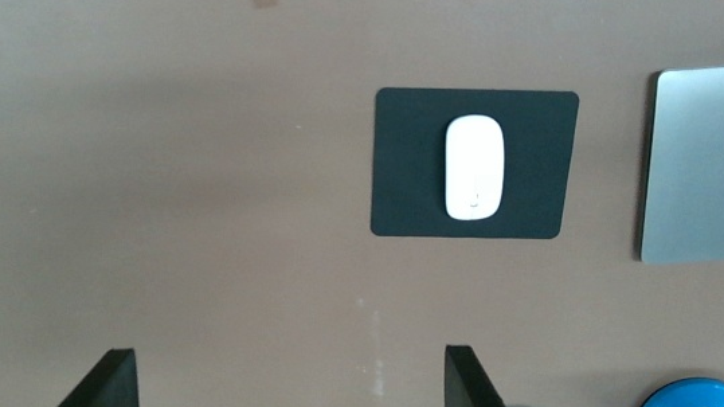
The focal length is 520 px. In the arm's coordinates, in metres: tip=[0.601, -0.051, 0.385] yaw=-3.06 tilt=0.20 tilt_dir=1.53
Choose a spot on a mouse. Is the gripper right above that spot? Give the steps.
Mouse: at (473, 136)
Where the gripper would land: (325, 112)
Offset right in the image ≈ 0.151 m
Offset up in the image ≈ -0.025 m
Image right, in the arm's axes = (cos(yaw), sin(yaw)) = (cos(-3.06), sin(-3.06)) = (-0.997, -0.082)
Image up, in the arm's axes = (-sin(yaw), cos(yaw)) = (0.082, -0.997)
Move = offset right × image right + offset up × image up = 0.151 × (-0.997, -0.082) + (-0.025) × (0.082, -0.997) = (-0.153, 0.013) m
New position = tip + move = (0.601, -0.051) + (-0.153, 0.013) = (0.448, -0.038) m
Distance to move = √((-0.153)² + 0.013²) = 0.154 m
Lined up (within 0.02 m)? 0.154 ≥ 0.02, so no
